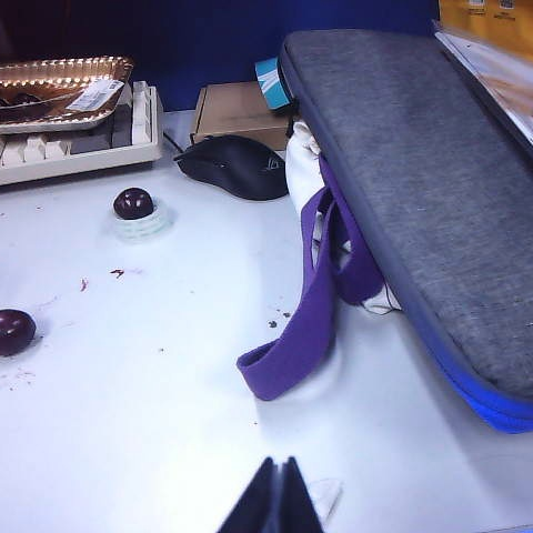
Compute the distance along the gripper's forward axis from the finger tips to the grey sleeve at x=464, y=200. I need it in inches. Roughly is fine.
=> Approx. 8 in.
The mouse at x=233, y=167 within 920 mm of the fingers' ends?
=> Yes.
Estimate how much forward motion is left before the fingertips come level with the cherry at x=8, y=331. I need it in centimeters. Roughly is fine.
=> Approx. 17 cm.
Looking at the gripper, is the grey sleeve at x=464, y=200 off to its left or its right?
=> Right.
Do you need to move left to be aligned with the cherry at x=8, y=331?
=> Yes.
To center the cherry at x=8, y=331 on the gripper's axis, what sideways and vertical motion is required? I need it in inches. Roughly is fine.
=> Left by 7 in / down by 4 in.
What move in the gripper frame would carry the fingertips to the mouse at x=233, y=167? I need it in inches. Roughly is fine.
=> Left by 3 in / down by 3 in / forward by 15 in.
